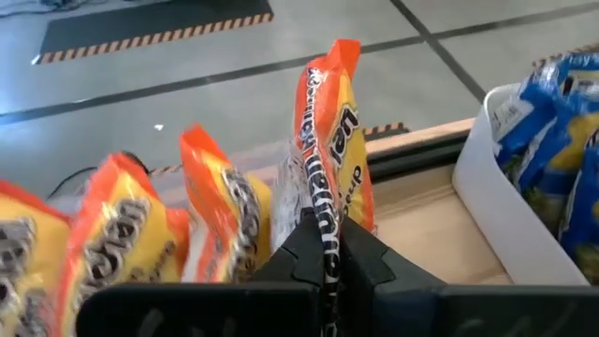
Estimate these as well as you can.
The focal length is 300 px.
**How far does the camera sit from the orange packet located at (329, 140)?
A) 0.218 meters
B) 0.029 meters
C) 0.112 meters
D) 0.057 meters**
C) 0.112 meters

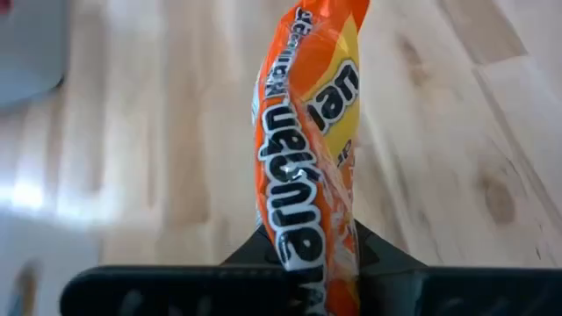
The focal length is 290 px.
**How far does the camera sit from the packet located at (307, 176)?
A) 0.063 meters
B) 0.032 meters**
A) 0.063 meters

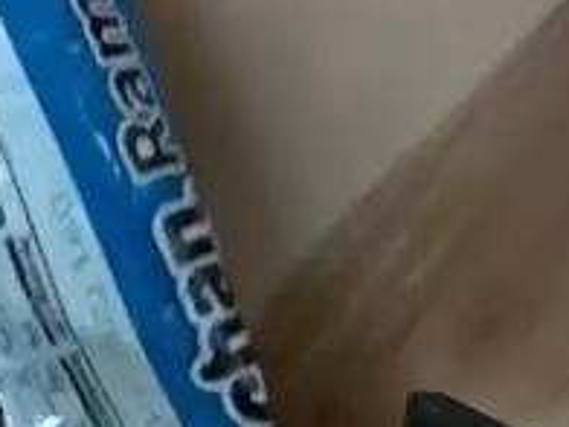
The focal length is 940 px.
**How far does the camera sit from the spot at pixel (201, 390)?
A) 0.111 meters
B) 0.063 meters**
A) 0.111 meters

